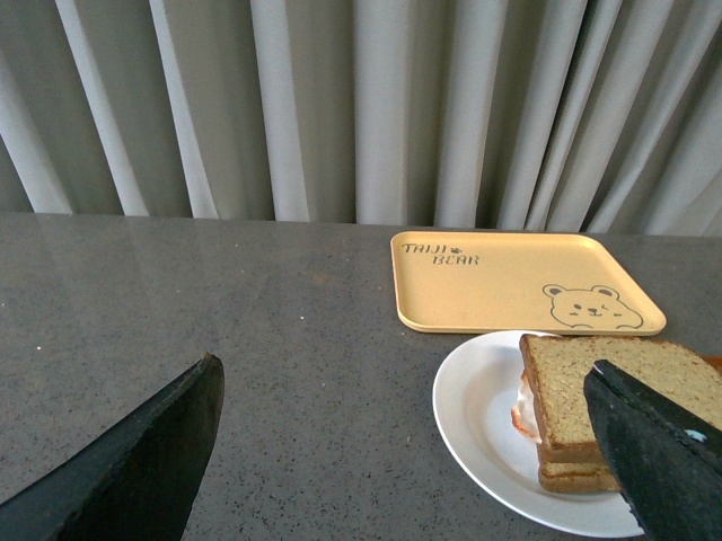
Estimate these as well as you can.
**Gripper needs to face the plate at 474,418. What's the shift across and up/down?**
Just 3.4 inches right and 8.8 inches down.

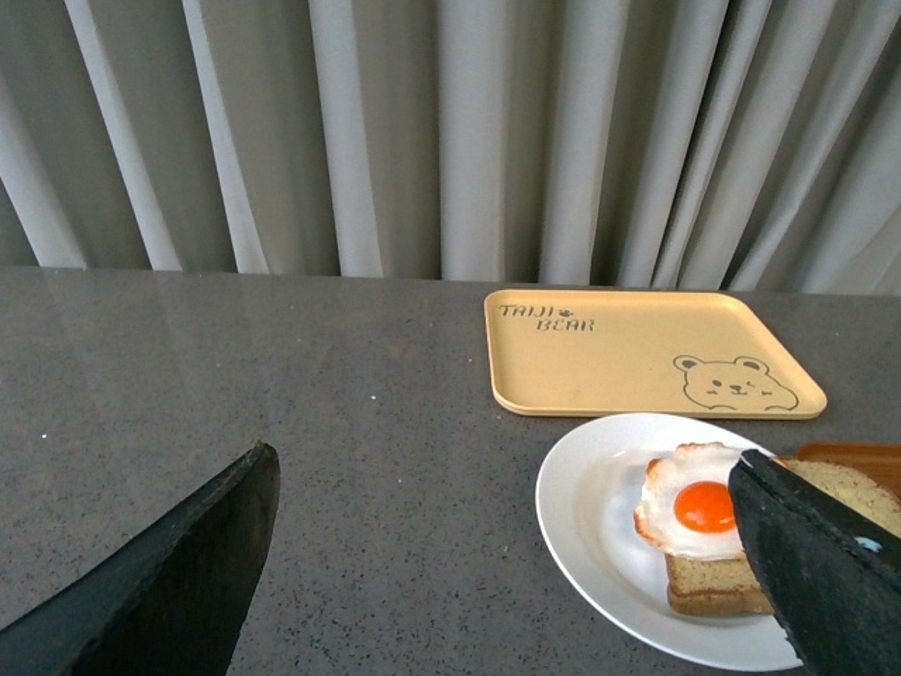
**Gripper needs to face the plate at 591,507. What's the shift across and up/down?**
Just 3.6 inches right and 8.9 inches down.

